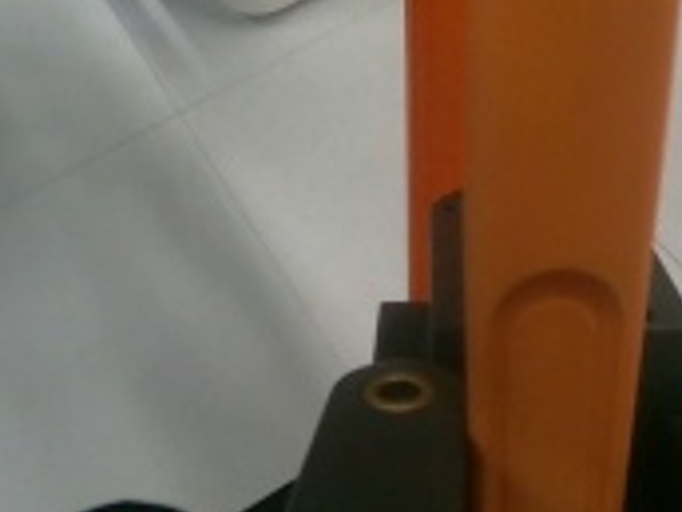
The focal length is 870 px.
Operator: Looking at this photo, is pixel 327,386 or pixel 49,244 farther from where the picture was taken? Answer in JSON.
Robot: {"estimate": "pixel 49,244"}
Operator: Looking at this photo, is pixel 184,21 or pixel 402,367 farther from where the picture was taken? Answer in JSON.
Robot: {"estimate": "pixel 184,21"}
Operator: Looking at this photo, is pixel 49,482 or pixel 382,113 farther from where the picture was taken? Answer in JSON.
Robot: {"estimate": "pixel 382,113"}
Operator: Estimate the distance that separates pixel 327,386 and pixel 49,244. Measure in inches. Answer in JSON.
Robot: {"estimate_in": 4.3}
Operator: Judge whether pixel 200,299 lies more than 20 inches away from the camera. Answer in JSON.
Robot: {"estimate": false}
